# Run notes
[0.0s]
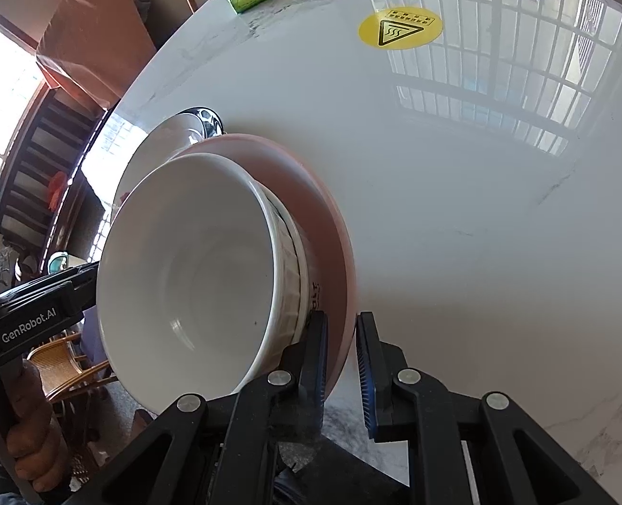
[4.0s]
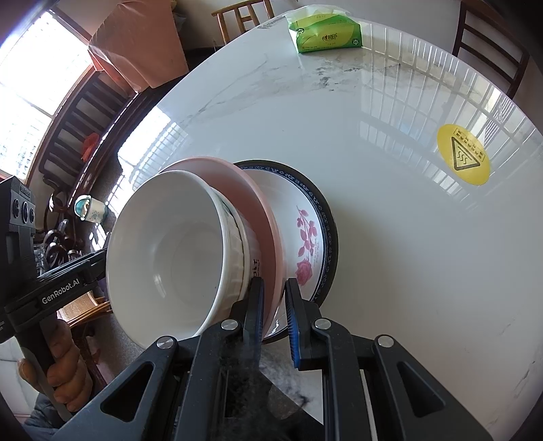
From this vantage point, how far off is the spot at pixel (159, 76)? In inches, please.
54.1
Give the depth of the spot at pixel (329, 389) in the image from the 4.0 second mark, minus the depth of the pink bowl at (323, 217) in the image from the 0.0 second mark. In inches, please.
-3.0
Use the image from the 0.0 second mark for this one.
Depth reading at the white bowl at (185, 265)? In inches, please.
6.1
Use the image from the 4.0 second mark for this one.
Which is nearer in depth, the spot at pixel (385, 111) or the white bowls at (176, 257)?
white bowls at (176, 257)
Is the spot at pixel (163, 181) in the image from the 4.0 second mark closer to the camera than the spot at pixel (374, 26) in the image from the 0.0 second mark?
Yes.
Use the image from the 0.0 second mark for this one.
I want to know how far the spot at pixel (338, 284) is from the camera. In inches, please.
4.8
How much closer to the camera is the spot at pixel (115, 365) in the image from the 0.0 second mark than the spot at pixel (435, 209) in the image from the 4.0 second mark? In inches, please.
2.6
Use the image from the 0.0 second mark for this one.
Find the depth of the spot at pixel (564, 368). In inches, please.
5.0
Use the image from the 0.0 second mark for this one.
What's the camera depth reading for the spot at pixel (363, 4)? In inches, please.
10.9
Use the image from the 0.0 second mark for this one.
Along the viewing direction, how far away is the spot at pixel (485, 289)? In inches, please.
6.5
